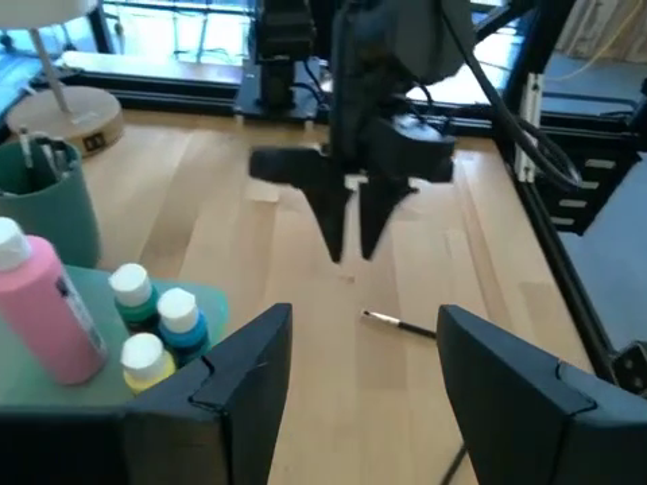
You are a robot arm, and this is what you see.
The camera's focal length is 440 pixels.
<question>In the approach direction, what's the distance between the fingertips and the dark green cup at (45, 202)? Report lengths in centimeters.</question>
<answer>Projected onto the approach axis, the distance from the fingertips to the dark green cup at (45, 202) comes to 25.8 centimeters.</answer>
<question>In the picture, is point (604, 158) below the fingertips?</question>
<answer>No.</answer>
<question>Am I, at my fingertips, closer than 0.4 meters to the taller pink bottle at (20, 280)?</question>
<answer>Yes.</answer>
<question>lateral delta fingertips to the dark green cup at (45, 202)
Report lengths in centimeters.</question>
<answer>Lining my fingers up with the dark green cup at (45, 202) takes a sideways move of 24.6 centimeters to the left.</answer>
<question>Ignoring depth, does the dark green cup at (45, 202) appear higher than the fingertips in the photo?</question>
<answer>Yes.</answer>
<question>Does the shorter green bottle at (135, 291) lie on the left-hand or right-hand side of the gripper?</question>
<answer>The lateral correction needed for the shorter green bottle at (135, 291) is to the left.</answer>
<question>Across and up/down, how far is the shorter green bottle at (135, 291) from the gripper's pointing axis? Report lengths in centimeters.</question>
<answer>The sideways and vertical offset from the gripper's axis to the shorter green bottle at (135, 291) is 15.3 centimeters to the left and 8.8 centimeters down.</answer>
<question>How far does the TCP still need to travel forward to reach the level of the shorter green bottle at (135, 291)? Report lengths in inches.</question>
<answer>Measured along the approach axis, the fingertips are short of the shorter green bottle at (135, 291) by 7.9 inches.</answer>
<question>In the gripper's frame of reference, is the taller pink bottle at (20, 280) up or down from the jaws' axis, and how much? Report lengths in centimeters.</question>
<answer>The up/down move of the end effector in its own frame that lines it up with the taller pink bottle at (20, 280) is 6.0 centimeters down.</answer>
